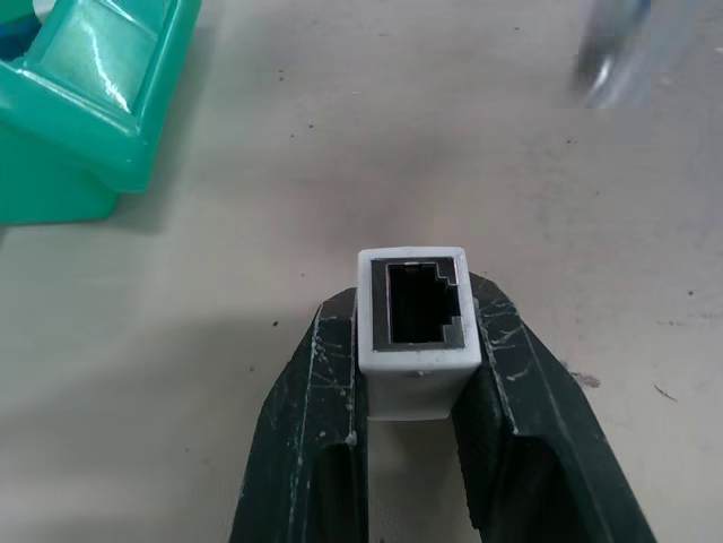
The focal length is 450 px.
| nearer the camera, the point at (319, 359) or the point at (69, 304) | point at (319, 359) |
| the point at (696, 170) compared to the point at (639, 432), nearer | point at (639, 432) |
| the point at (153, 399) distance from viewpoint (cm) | 9.4 |
